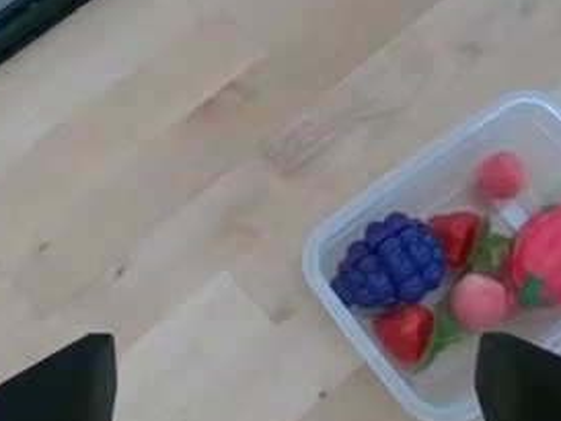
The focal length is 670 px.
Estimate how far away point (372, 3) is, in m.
0.446
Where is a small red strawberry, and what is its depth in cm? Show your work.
Location: (412, 331)
Edges: (399, 309), (434, 355)
Size in pixels = sqrt((434 - 399)^2 + (355 - 309)^2) = 58 px
Real size ≈ 3.3 cm
Distance from the camera = focal length * real size / size in pixels = 670 * 3.3 / 58 = 38.1 cm
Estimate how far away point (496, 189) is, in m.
0.387
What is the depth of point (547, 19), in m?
0.438
